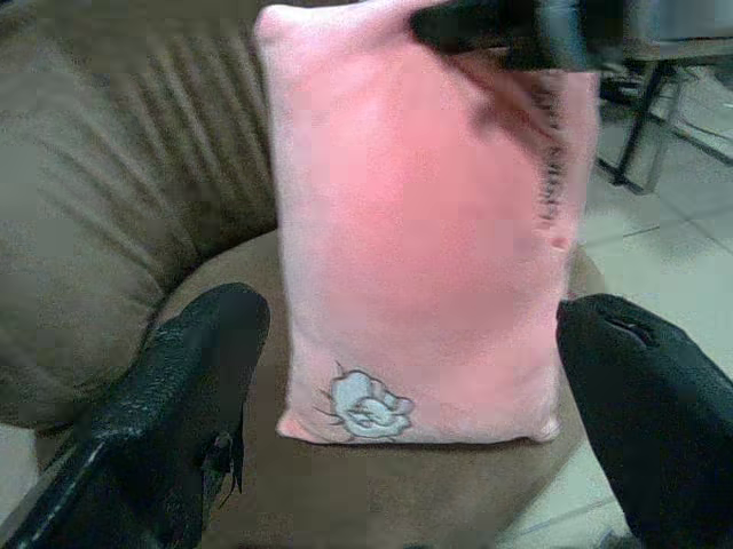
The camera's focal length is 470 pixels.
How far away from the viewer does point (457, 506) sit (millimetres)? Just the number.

471

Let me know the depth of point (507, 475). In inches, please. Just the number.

19.3

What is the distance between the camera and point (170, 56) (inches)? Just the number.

23.6

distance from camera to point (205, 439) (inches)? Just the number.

2.8

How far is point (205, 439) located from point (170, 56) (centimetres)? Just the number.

65.8

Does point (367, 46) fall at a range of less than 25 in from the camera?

yes

